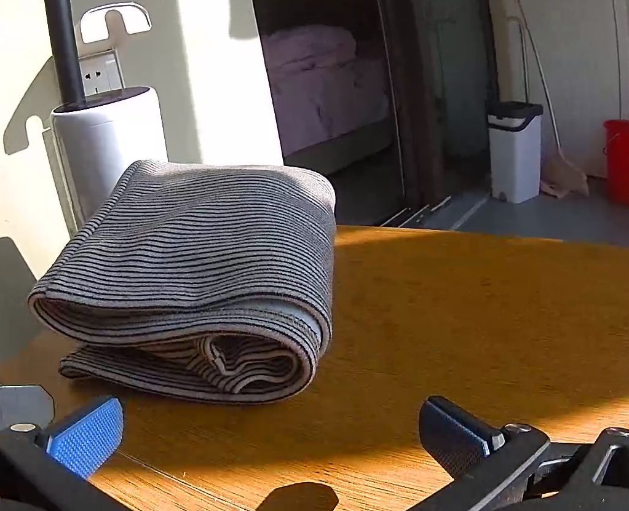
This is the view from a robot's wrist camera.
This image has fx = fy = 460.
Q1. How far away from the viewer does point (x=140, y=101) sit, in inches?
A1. 14.4 in

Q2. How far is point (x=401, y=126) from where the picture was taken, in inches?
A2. 60.6 in

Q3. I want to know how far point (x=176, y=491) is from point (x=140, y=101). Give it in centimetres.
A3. 31.9 cm

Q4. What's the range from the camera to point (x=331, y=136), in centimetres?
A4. 201.3 cm

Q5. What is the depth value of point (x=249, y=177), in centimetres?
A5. 32.7 cm

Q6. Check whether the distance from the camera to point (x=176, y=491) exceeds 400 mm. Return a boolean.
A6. False

